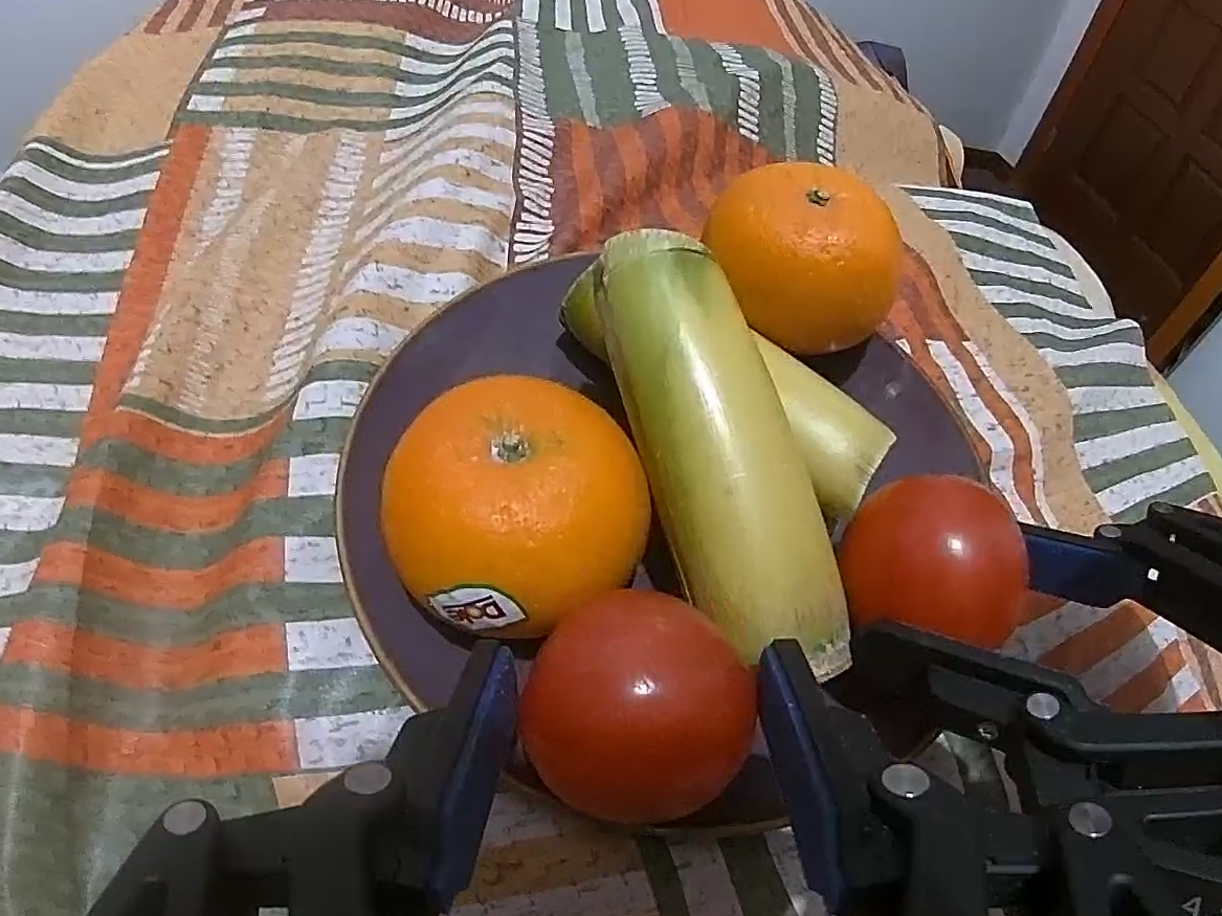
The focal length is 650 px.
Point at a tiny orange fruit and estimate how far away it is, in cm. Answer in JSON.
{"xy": [514, 510], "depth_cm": 12.8}
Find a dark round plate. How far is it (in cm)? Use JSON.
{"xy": [503, 326], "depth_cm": 20.1}
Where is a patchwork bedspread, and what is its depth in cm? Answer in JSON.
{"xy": [125, 273], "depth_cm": 19.8}
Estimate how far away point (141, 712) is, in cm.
12.6
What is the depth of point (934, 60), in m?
1.377
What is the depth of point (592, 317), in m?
0.185
